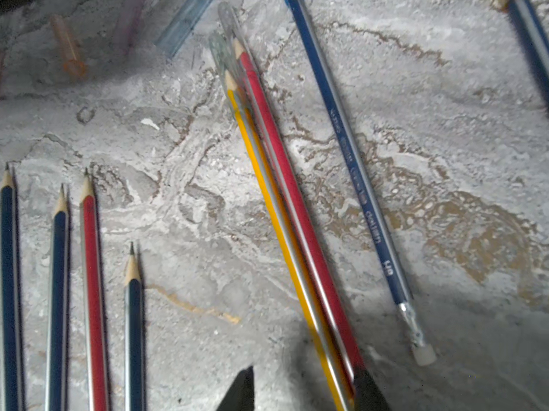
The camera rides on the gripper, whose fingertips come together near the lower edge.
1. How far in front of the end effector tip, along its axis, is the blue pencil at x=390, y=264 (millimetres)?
Roughly 27 millimetres ahead of the tips.
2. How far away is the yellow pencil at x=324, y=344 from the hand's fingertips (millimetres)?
Estimated at 17 millimetres.
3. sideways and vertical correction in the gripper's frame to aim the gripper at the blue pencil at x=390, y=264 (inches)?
Move the gripper 1.2 inches to the right and 1.1 inches up.
